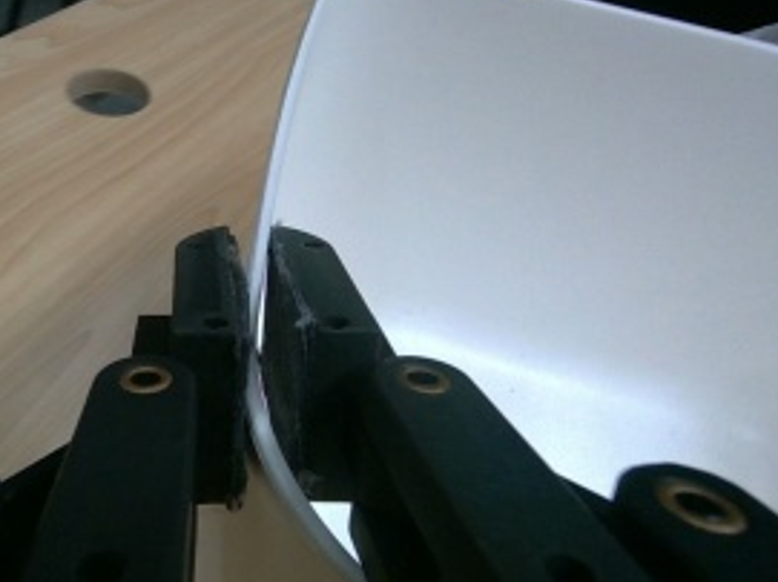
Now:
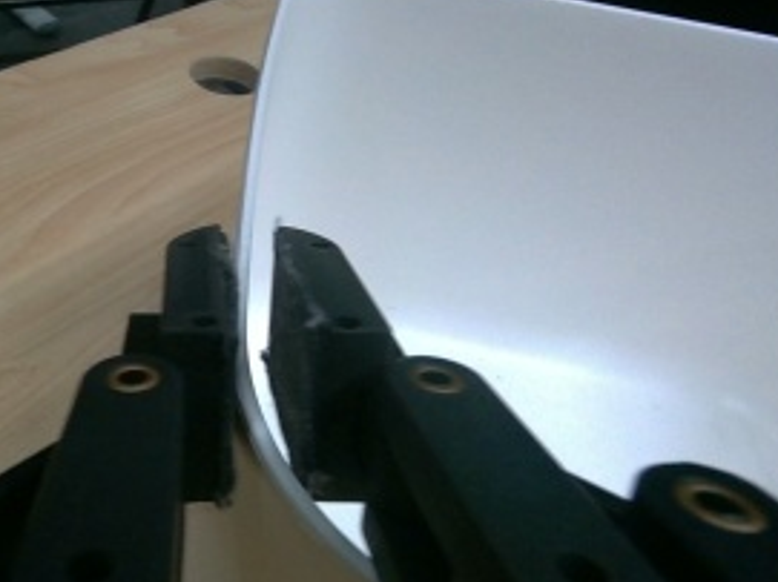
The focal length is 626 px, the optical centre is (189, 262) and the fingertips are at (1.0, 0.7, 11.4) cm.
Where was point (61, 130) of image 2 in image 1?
out of view
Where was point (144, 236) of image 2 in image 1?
[32, 307]
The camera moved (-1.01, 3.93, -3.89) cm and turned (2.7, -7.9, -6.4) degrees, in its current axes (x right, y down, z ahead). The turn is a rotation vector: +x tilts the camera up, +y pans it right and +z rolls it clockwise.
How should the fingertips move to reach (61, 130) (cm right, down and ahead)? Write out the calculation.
In image 1: out of view, so can't triangulate
Depth ≈ 35.7 cm
Right of the camera = (x - centre x) × depth / focal length = (61 - 189) × 35.7 / 626 = -7.3 cm
Down from the camera = (y - centre y) × depth / focal length = (130 - 262) × 35.7 / 626 = -7.5 cm
Offset = (right, down, depth) - fingertips = (-7.3, -7.5, 35.7) - (1.0, 0.7, 11.4) = (-8.3, -8.2, 24.3) cm
Is that point where the fingertips would close? no
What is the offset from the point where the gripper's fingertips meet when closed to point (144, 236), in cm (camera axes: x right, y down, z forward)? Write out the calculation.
In image 1: (32, 307)
Lens distortion: small
Without the rotation = (32, 307) rotated by (-2.7, 7.9, 6.4) degrees = (115, 323)
Parallax in y = 323 - 236 = 87 px
Pixels from centre = 323 - 262 = 61 px
Depth = (focal length × move down - pixels from centre × move ahead) / parallax = (626 × 3.93 - 61 × (-3.89)) / 87 = (2460.18 - (-237.29)) / 87 = 2697.47 / 87 = 31.0 cm
Right of the camera = (x - centre x) × depth / focal length = (144 - 189) × 31.0 / 626 = -2.2 cm
Down from the camera = (y - centre y) × depth / focal length = (236 - 262) × 31.0 / 626 = -1.3 cm
Offset = (right, down, depth) - fingertips = (-2.2, -1.3, 31.0) - (1.0, 0.7, 11.4) = (-3.2, -2.0, 19.6) cm
Is that point where the fingertips would close? no
